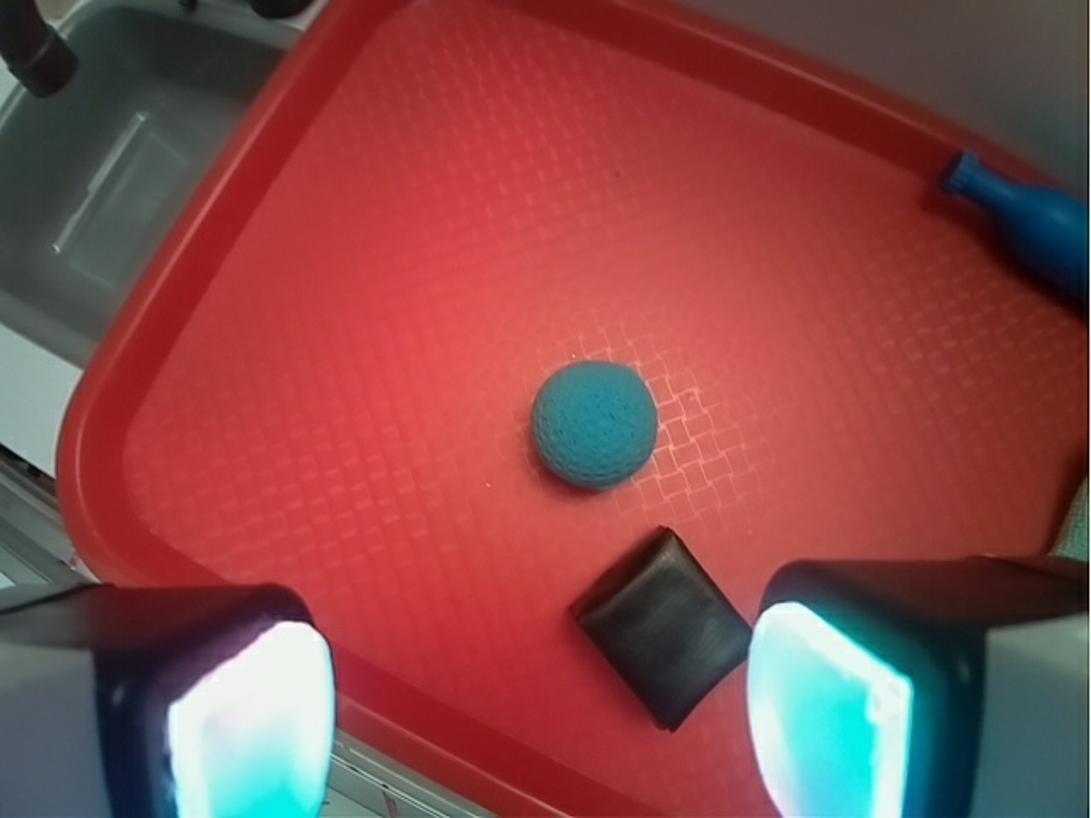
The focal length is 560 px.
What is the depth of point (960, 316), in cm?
21.3
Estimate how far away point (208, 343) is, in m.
0.219
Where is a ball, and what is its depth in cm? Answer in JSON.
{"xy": [592, 418], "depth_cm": 17.3}
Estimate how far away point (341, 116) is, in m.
0.236
